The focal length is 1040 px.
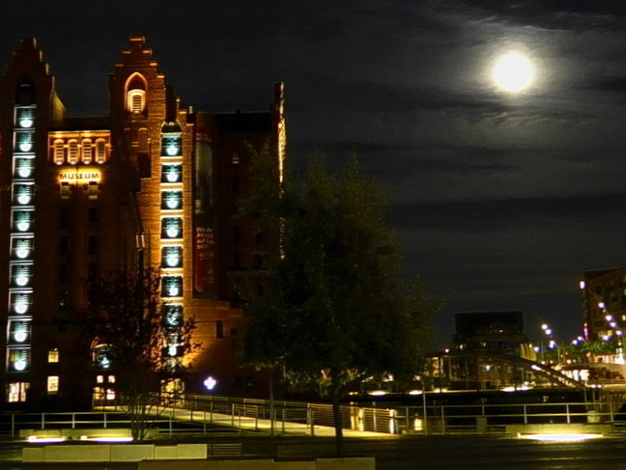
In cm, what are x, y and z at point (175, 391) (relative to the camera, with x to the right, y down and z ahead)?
(-684, 776, 5233)

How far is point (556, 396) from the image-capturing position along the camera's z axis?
76246 mm

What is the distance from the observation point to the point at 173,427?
51.7 meters

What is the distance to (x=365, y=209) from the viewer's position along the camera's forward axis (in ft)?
79.3

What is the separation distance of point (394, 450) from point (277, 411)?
20585 mm

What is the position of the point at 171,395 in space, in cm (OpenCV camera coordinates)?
(-698, 790, 5199)

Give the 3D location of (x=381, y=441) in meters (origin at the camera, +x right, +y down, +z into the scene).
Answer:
(2.44, 7.40, 37.95)

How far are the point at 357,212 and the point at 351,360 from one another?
3.36 metres

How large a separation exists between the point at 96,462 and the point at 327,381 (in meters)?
9.01

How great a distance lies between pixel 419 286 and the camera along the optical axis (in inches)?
982

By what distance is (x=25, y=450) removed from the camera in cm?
3171

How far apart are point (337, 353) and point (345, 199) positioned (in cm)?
358

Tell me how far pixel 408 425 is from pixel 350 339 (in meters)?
21.0

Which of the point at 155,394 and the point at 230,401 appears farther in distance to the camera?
the point at 230,401

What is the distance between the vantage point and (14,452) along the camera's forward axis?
1445 inches

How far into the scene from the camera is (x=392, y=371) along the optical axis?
2427 centimetres

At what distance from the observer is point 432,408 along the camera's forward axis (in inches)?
1837

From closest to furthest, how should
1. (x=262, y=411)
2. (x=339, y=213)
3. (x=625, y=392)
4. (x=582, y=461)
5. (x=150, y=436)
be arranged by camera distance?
(x=339, y=213), (x=582, y=461), (x=150, y=436), (x=262, y=411), (x=625, y=392)

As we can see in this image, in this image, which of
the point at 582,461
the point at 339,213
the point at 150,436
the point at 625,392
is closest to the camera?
the point at 339,213

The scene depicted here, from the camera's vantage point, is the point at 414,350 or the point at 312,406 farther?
the point at 312,406

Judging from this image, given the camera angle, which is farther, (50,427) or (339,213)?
(50,427)

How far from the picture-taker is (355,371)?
2467 cm

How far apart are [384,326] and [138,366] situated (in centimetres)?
1443
